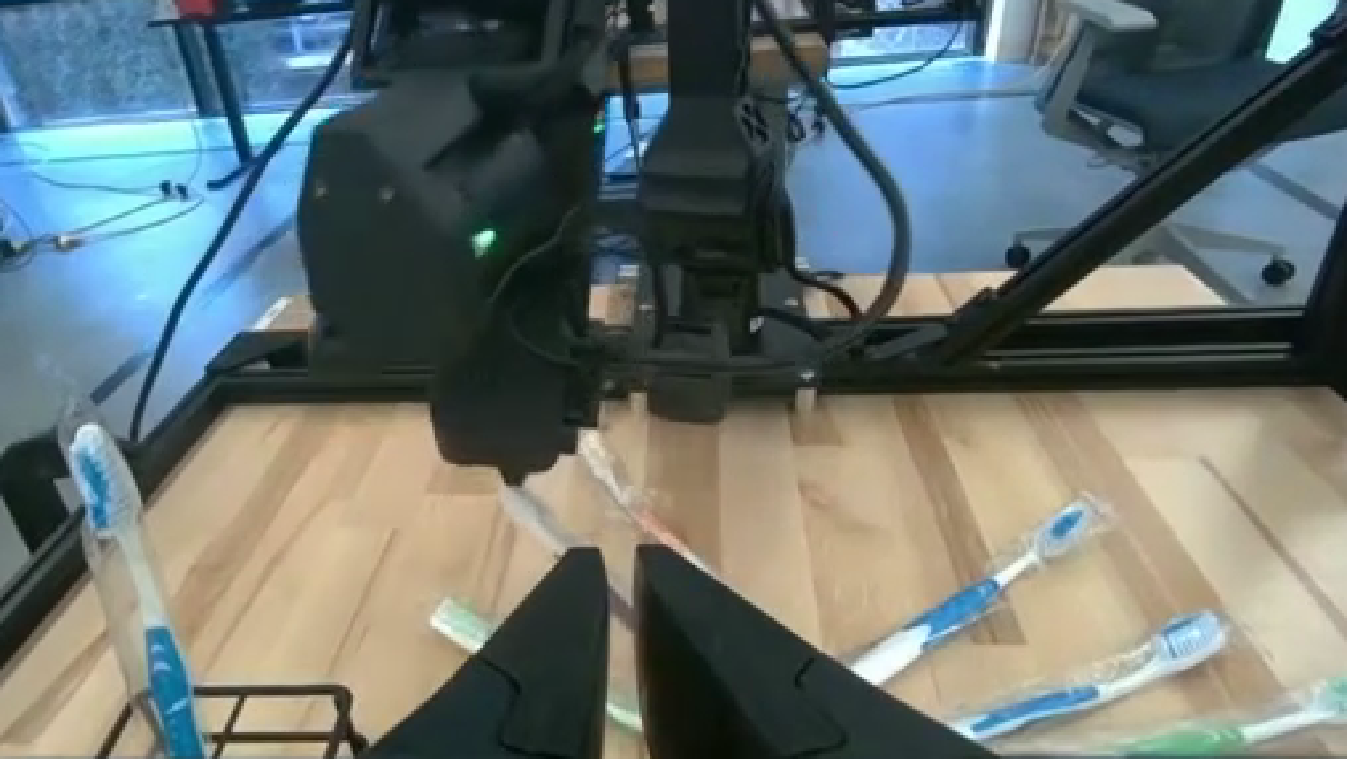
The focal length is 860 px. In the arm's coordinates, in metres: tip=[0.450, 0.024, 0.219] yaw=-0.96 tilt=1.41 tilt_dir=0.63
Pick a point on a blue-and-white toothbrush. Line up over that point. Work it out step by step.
Blue-and-white toothbrush: pixel (168, 675)
Spot straight below the gripper: below the image
Error right in the image ≈ -0.139 m
Error up in the image ≈ 0.103 m
Image right, in the arm's axes = (cos(yaw), sin(yaw)) = (cos(-0.96), sin(-0.96)) = (0.574, -0.819)
Image up, in the arm's axes = (-sin(yaw), cos(yaw)) = (0.819, 0.574)
Move = error right × image right + error up × image up = -0.139 × (0.574, -0.819) + 0.103 × (0.819, 0.574) = (0.005, 0.173) m
New position = tip + move = (0.450, 0.024) + (0.005, 0.173) = (0.455, 0.197) m
Distance to move = √(0.005² + 0.173²) = 0.173 m
Lined up before the move (within 0.02 m)? 0.173 ≥ 0.02, so no
